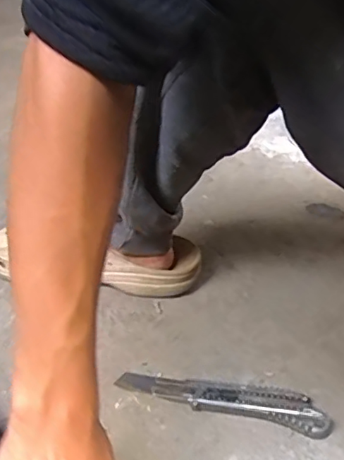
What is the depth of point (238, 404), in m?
0.46
